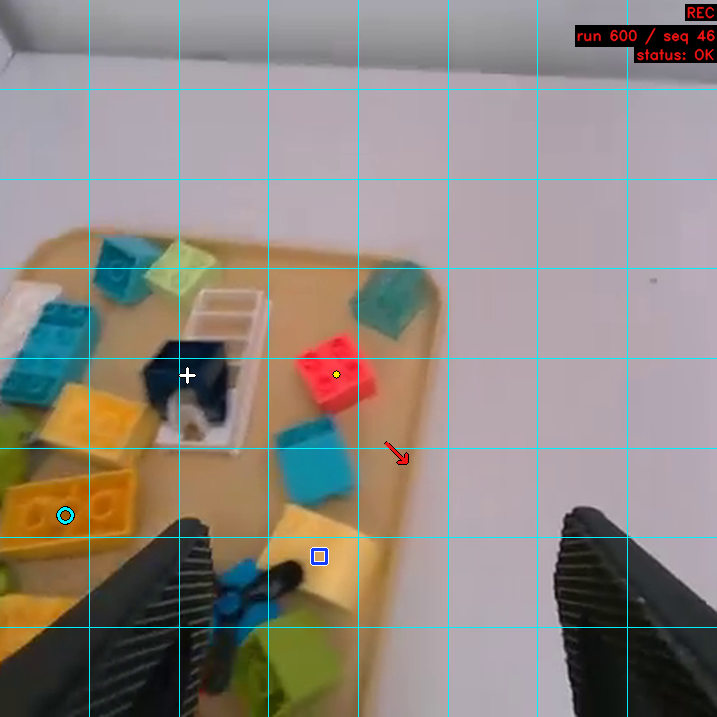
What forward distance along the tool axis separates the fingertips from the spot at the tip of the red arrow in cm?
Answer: 20.4 cm.
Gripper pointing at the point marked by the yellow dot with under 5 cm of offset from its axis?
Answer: No.
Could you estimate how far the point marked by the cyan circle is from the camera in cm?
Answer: 32.7 cm.
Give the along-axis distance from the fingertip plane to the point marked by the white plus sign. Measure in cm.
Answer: 21.1 cm.
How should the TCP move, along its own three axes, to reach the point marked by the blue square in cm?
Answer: 2.9 cm to the left; 16.3 cm down; 15.3 cm forward.
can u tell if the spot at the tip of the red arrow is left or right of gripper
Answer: Right.
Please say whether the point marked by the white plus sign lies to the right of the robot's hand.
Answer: No.
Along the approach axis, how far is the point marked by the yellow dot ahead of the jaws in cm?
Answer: 23.6 cm.
